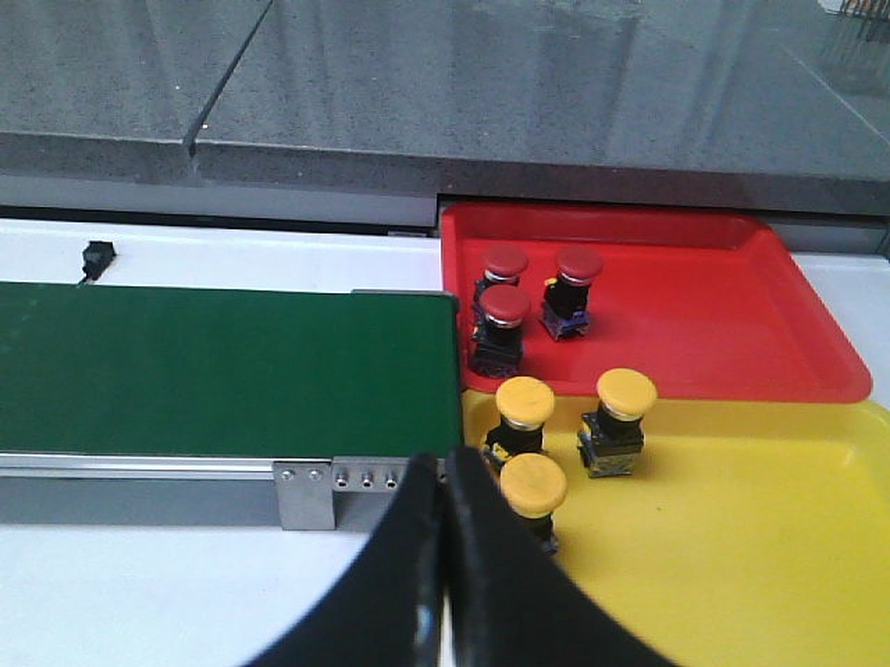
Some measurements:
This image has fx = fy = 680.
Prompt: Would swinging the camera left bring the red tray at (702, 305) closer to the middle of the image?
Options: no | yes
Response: no

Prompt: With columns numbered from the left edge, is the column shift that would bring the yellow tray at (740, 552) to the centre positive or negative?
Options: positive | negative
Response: negative

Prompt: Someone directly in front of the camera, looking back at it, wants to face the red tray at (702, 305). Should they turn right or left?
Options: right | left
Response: left

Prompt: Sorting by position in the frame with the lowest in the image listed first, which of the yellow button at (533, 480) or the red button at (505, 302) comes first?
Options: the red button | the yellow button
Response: the yellow button

